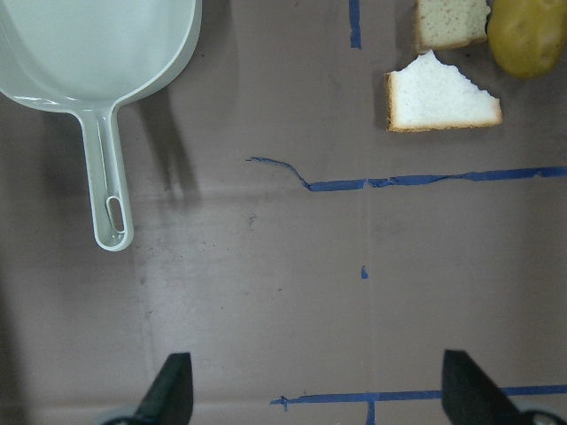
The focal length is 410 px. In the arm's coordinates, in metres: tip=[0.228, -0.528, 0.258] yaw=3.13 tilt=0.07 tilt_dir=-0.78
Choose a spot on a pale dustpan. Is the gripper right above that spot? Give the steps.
Pale dustpan: pixel (81, 57)
Going straight down, the gripper lands at: (310, 250)
Offset right in the image: about -0.230 m
Offset up in the image: about 0.203 m
Image right, in the arm's axes = (cos(yaw), sin(yaw)) = (cos(3.13), sin(3.13)) = (-1.000, 0.012)
Image up, in the arm's axes = (-sin(yaw), cos(yaw)) = (-0.012, -1.000)
Move = offset right * image right + offset up * image up = -0.230 * (-1.000, 0.012) + 0.203 * (-0.012, -1.000) = (0.228, -0.206) m
New position = tip + move = (0.228, -0.528) + (0.228, -0.206) = (0.456, -0.734) m
Length of the move = sqrt(0.228^2 + (-0.206)^2) = 0.307 m
Lined up (within 0.02 m)? 0.307 >= 0.02, so no
